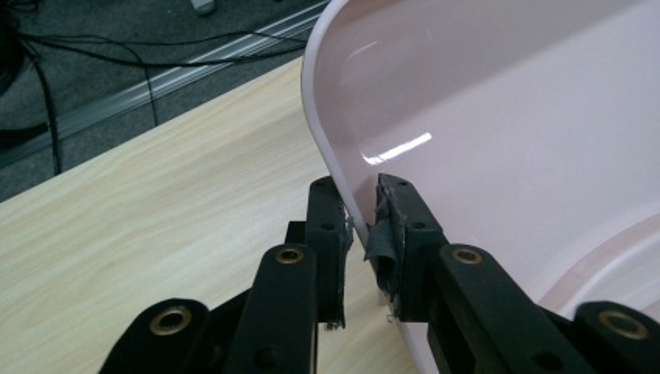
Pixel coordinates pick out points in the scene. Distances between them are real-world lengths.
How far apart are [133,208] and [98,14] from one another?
126.7 cm

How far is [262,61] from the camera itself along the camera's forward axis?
1091 millimetres

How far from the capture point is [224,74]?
108.1cm

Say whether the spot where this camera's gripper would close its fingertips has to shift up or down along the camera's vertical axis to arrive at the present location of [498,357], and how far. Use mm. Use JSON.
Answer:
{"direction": "down", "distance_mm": 18}

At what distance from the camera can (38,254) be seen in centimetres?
28.3

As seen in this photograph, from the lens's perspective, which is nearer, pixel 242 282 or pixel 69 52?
pixel 242 282

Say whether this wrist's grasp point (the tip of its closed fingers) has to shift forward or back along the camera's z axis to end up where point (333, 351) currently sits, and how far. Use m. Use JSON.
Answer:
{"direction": "forward", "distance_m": 0.134}

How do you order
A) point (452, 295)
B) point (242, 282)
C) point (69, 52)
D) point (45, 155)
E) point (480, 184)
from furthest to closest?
point (69, 52), point (45, 155), point (242, 282), point (480, 184), point (452, 295)

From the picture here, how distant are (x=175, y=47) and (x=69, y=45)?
1.233ft

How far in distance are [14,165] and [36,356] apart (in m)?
1.07

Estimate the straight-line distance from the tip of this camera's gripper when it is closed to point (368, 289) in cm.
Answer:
16.4

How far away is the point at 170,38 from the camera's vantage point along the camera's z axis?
1.14 metres

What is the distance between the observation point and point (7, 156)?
1012 millimetres

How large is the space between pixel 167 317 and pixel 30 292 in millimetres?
310

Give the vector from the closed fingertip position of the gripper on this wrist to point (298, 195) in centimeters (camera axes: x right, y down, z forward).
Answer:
(-3.6, 0.0, 17.3)

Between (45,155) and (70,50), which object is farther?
(70,50)

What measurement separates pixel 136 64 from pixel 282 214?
1108mm

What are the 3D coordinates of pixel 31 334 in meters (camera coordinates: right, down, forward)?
(-0.234, 0.115, 0.264)

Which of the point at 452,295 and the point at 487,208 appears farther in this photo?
the point at 487,208

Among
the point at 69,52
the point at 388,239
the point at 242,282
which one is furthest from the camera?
the point at 69,52

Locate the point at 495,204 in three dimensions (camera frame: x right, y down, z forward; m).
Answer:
(0.085, 0.009, 0.172)

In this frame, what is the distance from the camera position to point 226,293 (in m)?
0.26

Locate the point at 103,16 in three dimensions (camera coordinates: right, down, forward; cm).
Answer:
(-79.8, -60.2, 118.0)

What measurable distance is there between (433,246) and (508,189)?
0.12 meters

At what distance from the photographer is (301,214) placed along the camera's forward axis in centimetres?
28.1

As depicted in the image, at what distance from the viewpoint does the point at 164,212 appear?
11.35 inches

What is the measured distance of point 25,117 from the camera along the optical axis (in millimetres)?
1063
